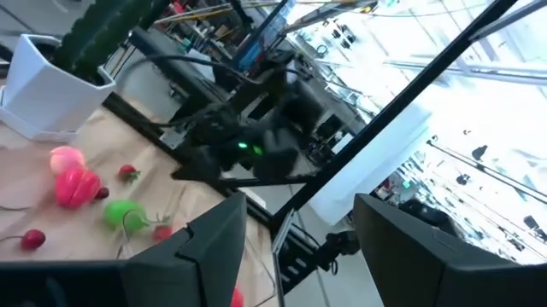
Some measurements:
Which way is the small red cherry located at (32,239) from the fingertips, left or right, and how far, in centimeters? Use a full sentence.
Centering the tool tip on the small red cherry located at (32,239) calls for a sideways translation of 28.2 cm left.

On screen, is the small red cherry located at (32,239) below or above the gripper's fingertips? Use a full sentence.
In the image, the small red cherry located at (32,239) is below the gripper's fingertips.

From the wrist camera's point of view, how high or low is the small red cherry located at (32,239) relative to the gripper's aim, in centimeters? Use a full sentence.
The vertical component of the small red cherry located at (32,239)'s offset from the gripper axis, in the wrist image, is 13.6 cm down.

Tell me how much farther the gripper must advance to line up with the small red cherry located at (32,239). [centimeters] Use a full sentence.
The forward offset of the small red cherry located at (32,239) from the gripper's fingertips along the gripper's pointing direction is 15.8 cm.

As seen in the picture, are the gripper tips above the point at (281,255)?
Yes.

